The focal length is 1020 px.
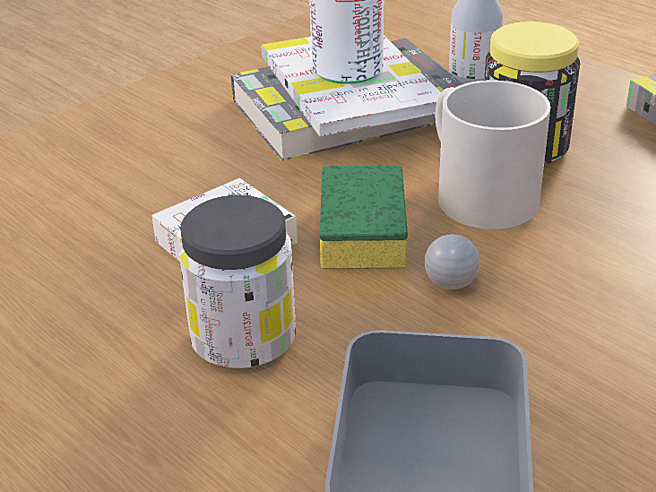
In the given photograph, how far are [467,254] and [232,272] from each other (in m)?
0.181

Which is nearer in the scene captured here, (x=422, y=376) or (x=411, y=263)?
(x=422, y=376)

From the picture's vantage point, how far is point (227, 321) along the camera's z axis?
64.8cm

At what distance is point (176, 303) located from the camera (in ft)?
2.421

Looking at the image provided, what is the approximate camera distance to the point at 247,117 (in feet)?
3.165

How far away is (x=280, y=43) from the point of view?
1006mm

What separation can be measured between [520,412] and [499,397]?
0.035 m

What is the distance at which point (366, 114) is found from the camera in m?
0.882

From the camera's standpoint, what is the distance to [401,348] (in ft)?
2.111

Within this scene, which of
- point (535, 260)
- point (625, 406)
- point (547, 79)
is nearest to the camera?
point (625, 406)

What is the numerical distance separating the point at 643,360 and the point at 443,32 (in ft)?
1.784

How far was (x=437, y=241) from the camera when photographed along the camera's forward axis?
73.0cm

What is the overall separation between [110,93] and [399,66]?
288 mm

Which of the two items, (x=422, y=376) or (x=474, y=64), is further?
(x=474, y=64)

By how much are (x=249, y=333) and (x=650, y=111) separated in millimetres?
479

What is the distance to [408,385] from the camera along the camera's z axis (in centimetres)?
65.7

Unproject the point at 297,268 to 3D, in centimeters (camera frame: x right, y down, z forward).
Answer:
(-2.3, 1.7, 76.9)

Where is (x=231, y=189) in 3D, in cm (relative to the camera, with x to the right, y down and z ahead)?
(-7.7, -4.5, 81.3)

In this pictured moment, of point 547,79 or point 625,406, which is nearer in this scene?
point 625,406

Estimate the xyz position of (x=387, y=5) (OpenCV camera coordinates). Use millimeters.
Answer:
(69, -277, 1182)

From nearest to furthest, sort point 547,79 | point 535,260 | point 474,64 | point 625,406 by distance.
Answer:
point 625,406 < point 535,260 < point 547,79 < point 474,64

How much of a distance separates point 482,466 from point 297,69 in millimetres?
478

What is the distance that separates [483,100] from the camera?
0.828m
